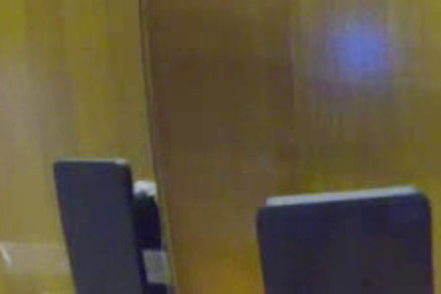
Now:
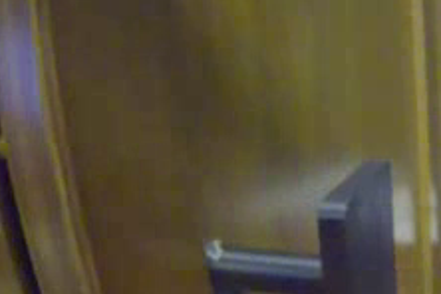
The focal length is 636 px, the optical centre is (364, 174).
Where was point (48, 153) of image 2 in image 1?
moved
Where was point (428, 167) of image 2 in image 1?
out of view
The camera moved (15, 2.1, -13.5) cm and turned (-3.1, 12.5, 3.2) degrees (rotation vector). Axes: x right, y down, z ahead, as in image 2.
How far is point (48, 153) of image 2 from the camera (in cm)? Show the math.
In image 1: it moved, so can't triangulate
Estimated depth ≈ 10.7 cm
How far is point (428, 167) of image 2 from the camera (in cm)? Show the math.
In image 1: out of view, so can't triangulate
Estimated depth ≈ 37.3 cm
